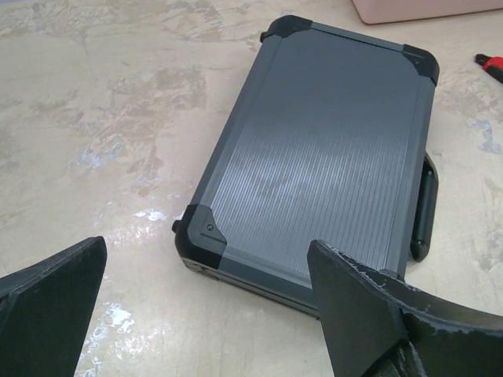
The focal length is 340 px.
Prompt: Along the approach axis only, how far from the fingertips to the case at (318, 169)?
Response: 161 mm

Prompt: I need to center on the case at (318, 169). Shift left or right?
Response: right

